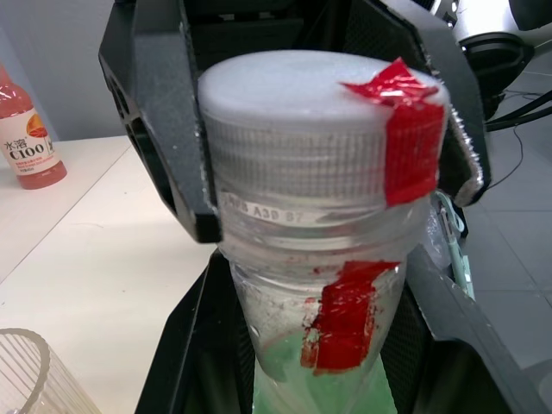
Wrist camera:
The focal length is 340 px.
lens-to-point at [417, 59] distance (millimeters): 61
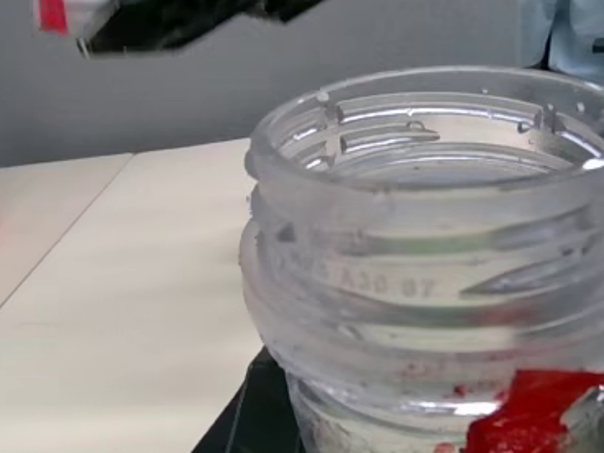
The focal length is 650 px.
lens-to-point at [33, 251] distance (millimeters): 509
